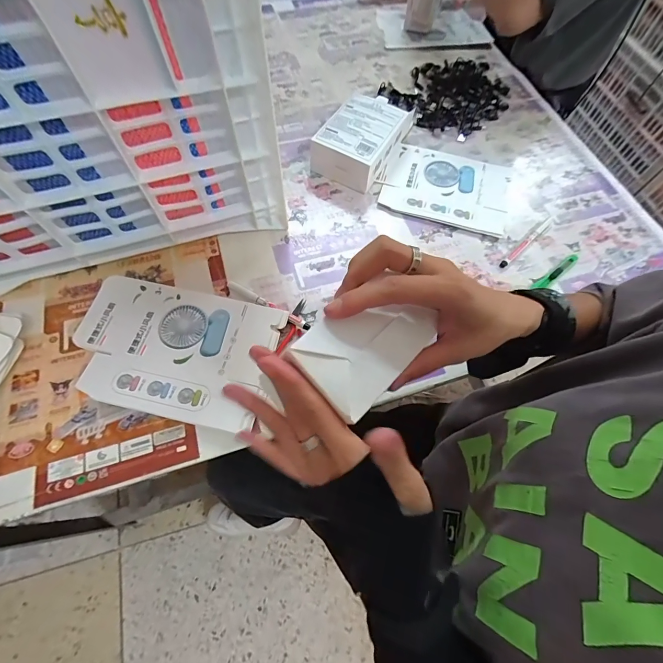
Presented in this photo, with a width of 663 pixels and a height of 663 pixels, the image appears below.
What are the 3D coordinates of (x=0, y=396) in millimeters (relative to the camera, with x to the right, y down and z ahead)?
(-406, 79, 419)

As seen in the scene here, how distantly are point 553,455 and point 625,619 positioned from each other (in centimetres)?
9.2

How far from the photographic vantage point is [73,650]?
2.808 ft

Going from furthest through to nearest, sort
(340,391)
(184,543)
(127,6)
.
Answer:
1. (184,543)
2. (127,6)
3. (340,391)

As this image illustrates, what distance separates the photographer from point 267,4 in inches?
34.18

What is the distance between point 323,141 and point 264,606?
110.7 cm

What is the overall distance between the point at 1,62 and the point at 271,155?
0.249m

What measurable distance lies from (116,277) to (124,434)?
0.730 feet

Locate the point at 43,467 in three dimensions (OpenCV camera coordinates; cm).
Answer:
(-32.6, 15.4, 38.7)

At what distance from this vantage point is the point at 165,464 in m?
0.394

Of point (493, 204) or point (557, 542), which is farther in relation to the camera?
point (493, 204)

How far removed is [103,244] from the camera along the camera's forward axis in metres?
0.469

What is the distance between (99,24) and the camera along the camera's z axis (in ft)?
0.930

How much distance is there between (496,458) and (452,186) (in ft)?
1.572

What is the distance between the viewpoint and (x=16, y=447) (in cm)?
39.4

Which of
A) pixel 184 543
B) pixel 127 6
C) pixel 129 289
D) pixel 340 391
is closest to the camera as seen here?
pixel 340 391

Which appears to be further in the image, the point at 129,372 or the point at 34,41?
the point at 129,372

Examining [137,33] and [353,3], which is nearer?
[137,33]

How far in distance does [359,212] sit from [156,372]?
398 mm

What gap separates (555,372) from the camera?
31.7 cm

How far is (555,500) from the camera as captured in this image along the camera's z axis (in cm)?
22.6

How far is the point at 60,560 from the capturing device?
3.009 ft

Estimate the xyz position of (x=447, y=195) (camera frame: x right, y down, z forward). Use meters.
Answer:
(0.201, -0.236, 0.593)
